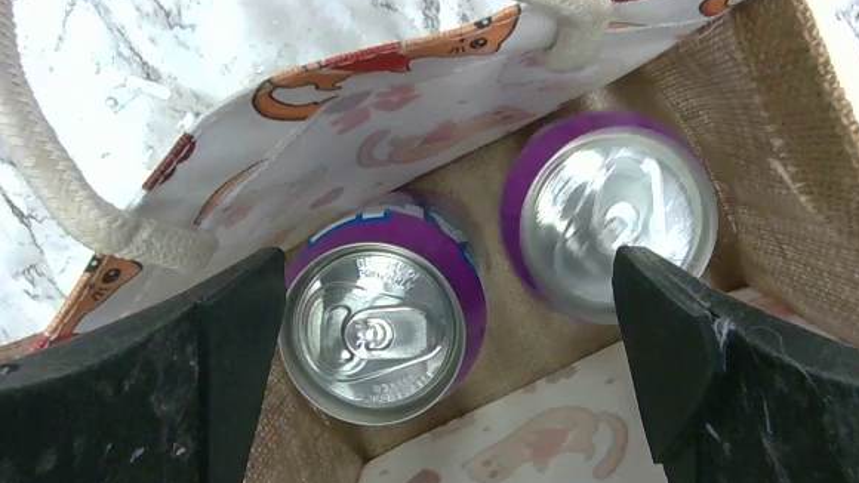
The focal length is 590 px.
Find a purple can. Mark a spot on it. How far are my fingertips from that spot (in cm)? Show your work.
Where the fingertips would meet: at (449, 256), depth ≈ 14.9 cm
Purple can: at (387, 304), depth ≈ 16.5 cm
Ahead = object depth - fingertip depth = 16.5 - 14.9 = 1.6 cm
Right of the fingertips ≈ -1.9 cm
Down from the fingertips ≈ 1.6 cm
Total distance = √(ahead² + right² + down²) = √(1.6² + (-1.9)² + 1.6²) = 3.0 cm
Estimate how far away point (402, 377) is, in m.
0.166
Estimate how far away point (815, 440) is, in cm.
6.4
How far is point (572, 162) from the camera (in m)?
0.162
